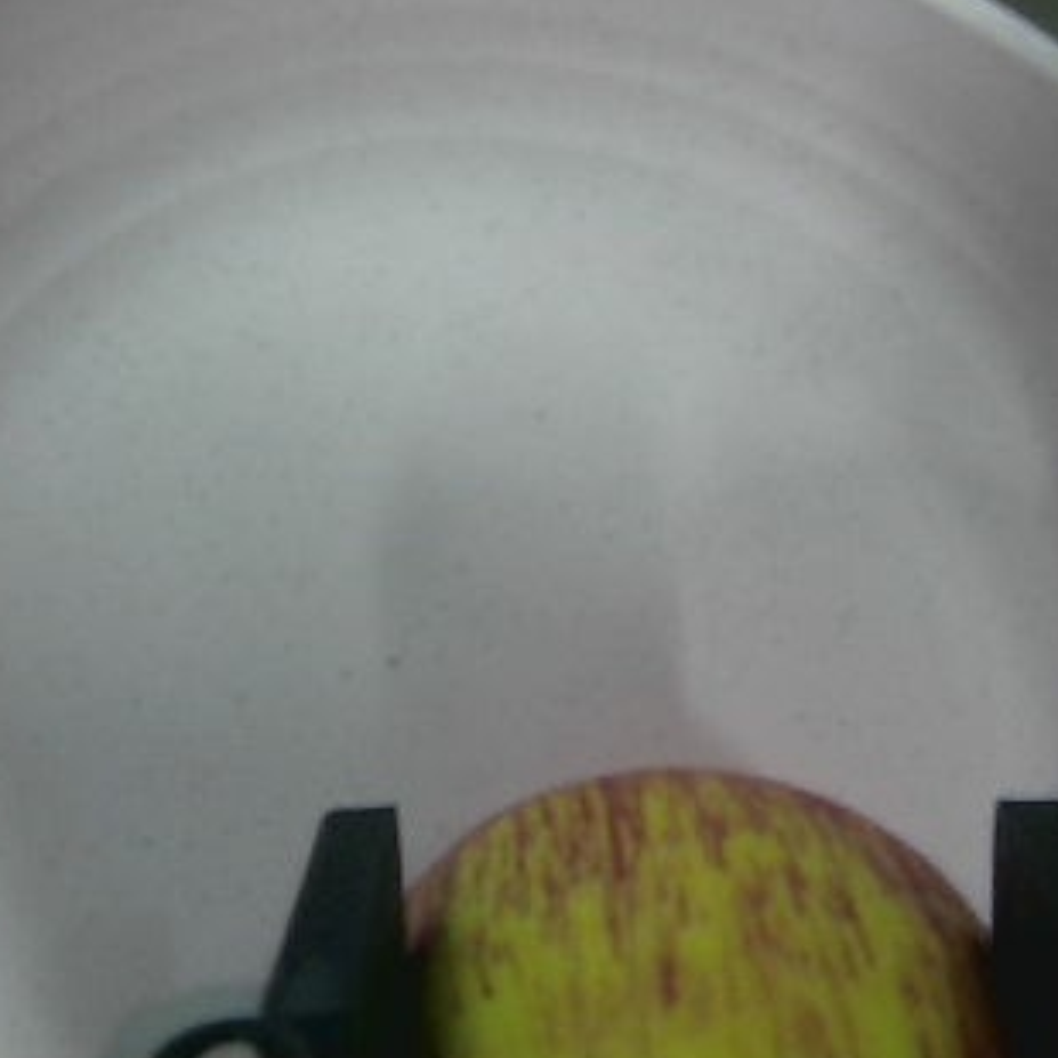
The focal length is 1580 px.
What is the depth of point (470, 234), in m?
0.169
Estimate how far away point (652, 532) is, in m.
0.176
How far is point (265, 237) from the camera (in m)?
0.169
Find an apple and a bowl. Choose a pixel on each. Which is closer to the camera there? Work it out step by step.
Apple: pixel (662, 950), depth ≈ 12.7 cm
Bowl: pixel (439, 333), depth ≈ 17.1 cm
Compare the depths: 12.7 < 17.1
Answer: apple
